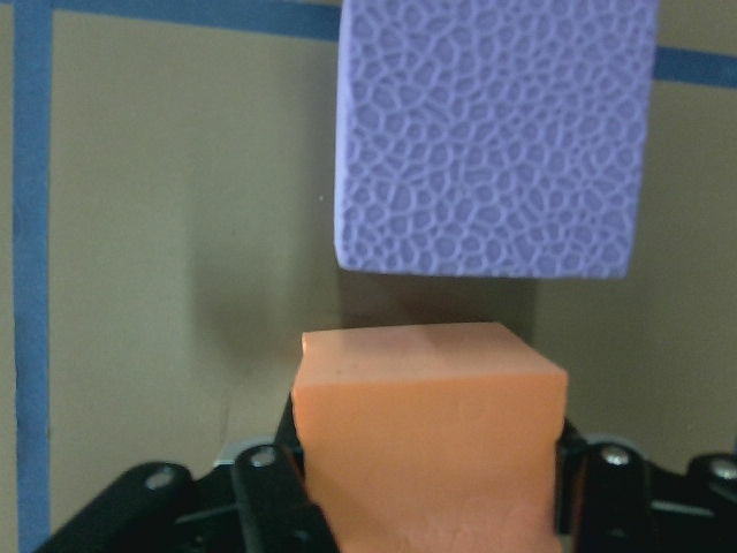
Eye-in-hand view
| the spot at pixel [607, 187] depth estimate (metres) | 0.105 |
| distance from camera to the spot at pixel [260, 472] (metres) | 0.102 |
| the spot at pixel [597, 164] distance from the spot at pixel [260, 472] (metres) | 0.088 |
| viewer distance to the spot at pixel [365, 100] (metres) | 0.099 |
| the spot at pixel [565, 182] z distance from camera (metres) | 0.104 |
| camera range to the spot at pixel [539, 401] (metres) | 0.117 |
